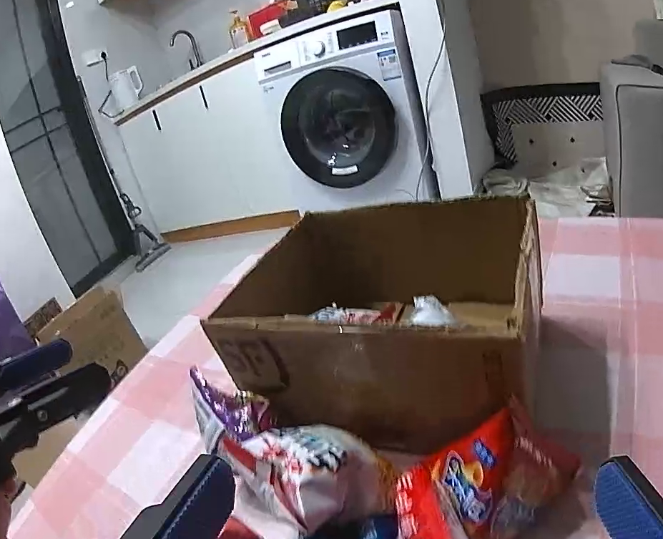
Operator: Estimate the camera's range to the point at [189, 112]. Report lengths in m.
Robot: 2.631
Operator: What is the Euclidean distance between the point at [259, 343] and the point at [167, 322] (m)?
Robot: 1.920
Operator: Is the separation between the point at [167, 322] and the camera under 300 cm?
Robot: Yes
